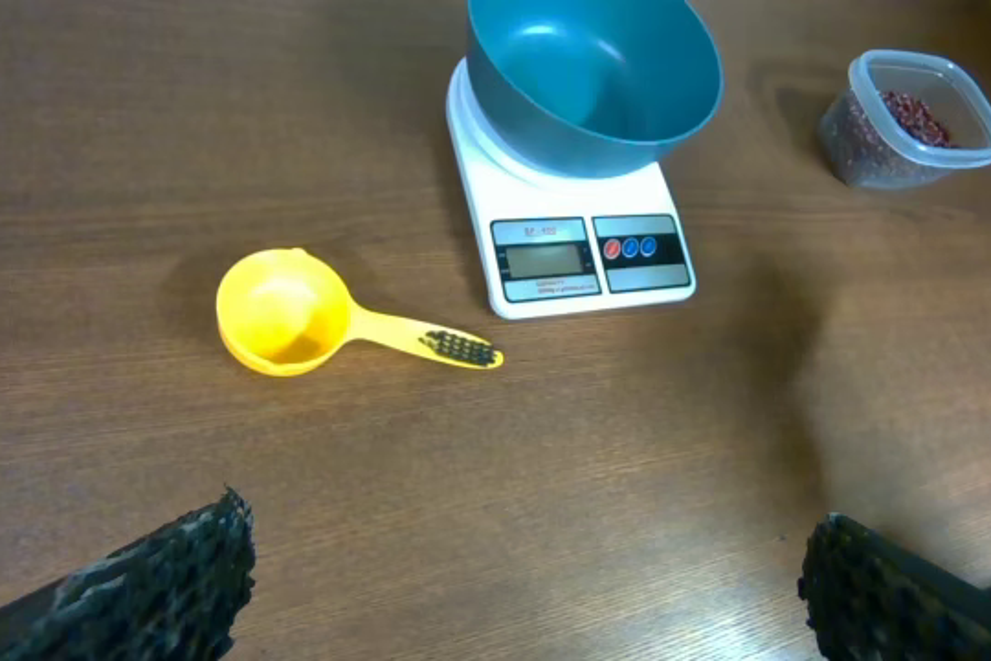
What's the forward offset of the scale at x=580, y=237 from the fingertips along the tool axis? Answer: 0.313m.
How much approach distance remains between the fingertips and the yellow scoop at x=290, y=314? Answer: 0.226m.
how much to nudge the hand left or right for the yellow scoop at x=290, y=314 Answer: 0.135m left.
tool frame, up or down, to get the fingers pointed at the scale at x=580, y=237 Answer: Down.
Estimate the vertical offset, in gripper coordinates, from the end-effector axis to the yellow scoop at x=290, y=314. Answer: 0.063m down.
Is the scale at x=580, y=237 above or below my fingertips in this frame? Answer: Above.
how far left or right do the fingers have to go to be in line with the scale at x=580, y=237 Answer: 0.028m right.
